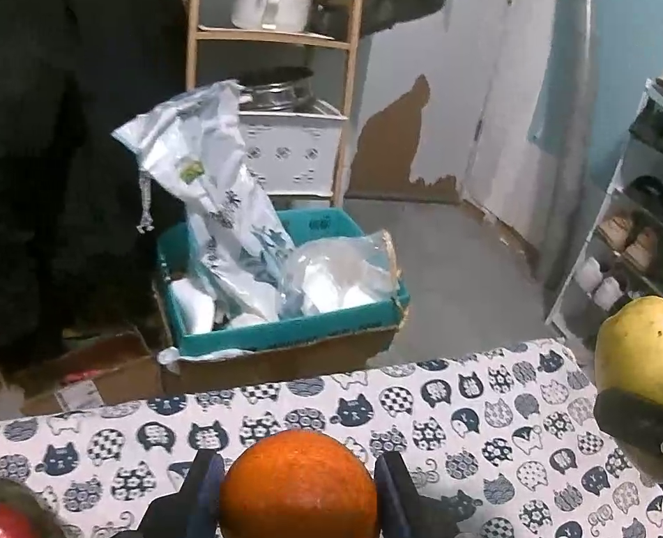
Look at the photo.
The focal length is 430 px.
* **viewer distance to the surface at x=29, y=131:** 0.403 metres
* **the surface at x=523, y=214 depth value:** 1.750 metres
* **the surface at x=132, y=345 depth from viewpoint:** 0.730 metres
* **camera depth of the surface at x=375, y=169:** 1.800 metres
